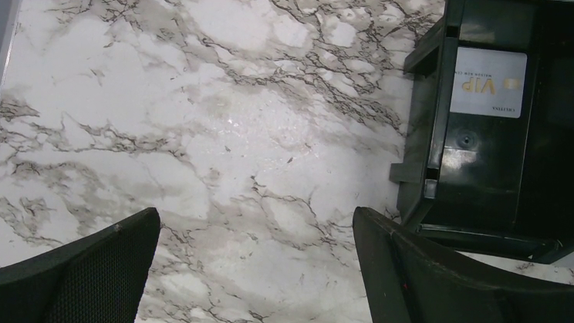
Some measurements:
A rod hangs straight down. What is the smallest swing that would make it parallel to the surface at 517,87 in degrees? Around 89 degrees.
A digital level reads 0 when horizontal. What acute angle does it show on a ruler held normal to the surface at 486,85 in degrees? Around 89 degrees.
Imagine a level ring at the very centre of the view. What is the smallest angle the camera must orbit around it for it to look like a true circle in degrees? Around 1 degree.
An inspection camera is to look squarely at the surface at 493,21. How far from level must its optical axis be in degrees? Around 2 degrees.
